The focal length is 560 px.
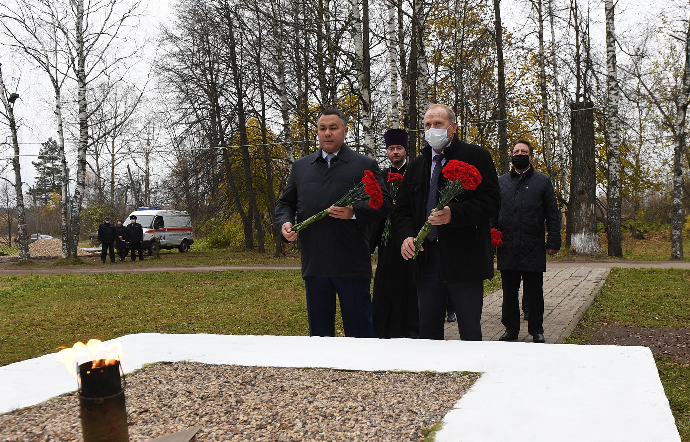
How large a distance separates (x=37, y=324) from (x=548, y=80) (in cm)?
2081

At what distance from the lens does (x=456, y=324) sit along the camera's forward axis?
262 inches

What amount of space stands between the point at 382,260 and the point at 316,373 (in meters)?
2.36

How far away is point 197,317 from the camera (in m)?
8.27

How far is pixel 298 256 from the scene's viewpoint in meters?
21.5

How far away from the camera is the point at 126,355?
302 cm

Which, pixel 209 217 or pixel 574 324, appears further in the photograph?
pixel 209 217

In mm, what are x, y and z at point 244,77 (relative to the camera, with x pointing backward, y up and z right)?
(-22594, 5786, -4063)

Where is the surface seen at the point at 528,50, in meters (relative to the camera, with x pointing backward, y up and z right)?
(-21.08, 6.38, 6.89)

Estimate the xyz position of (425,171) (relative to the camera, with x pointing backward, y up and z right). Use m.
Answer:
(-3.62, 0.32, 0.52)

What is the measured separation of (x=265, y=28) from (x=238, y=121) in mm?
5803

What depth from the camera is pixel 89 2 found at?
64.1 ft

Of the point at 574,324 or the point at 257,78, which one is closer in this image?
the point at 574,324

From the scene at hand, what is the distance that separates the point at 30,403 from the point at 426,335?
222 centimetres

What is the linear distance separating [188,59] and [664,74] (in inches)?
761

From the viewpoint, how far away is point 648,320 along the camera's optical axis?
7168mm

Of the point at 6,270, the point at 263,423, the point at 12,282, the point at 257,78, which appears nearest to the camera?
the point at 263,423

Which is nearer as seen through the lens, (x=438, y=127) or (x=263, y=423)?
(x=263, y=423)

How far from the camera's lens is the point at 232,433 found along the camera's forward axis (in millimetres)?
1949

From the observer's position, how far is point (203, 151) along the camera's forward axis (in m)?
23.5

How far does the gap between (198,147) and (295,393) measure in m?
22.9

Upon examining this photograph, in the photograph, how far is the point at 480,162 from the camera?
3510 mm

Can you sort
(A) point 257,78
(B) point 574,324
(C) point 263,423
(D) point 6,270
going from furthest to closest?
(A) point 257,78 > (D) point 6,270 > (B) point 574,324 > (C) point 263,423
